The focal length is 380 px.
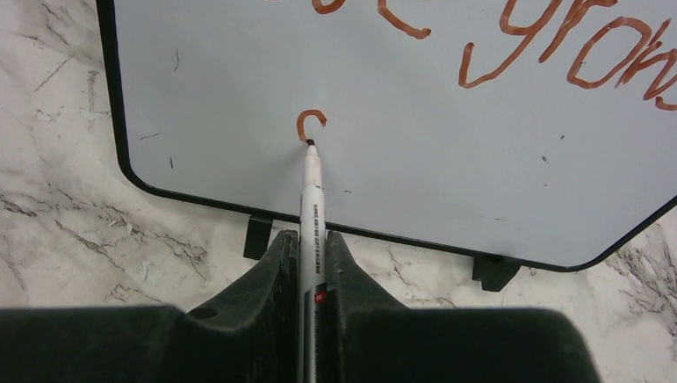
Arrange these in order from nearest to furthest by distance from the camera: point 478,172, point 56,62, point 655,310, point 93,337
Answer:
point 93,337 < point 478,172 < point 56,62 < point 655,310

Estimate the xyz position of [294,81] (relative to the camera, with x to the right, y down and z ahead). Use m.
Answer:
(-0.019, -0.047, 0.163)

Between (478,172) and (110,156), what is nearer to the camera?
(478,172)

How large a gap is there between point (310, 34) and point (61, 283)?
0.634 feet

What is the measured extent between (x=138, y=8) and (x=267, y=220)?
118 mm

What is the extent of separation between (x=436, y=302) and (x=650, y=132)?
0.154 metres

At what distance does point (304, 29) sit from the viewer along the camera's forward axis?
0.485 ft

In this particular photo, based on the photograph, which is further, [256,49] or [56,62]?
[56,62]

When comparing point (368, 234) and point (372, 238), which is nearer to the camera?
point (368, 234)

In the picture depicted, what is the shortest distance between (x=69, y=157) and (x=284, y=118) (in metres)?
0.142

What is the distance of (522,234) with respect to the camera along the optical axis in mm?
231

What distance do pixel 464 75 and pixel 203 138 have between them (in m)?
0.123

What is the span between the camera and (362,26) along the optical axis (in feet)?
0.482

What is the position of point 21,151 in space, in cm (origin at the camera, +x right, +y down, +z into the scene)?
(-18.4, -2.3, 21.3)

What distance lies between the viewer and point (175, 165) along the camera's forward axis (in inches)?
7.75

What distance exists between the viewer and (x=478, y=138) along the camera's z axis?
0.598 ft

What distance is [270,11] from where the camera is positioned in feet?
0.471

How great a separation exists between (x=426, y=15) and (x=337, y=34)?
1.35 inches

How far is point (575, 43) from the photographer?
150mm

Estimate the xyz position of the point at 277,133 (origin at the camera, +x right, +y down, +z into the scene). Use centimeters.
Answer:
(-3.0, -2.8, 18.2)

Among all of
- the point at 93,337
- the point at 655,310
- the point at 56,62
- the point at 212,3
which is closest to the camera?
the point at 93,337

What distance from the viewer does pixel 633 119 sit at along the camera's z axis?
173 mm

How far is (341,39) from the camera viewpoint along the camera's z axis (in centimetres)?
15.0
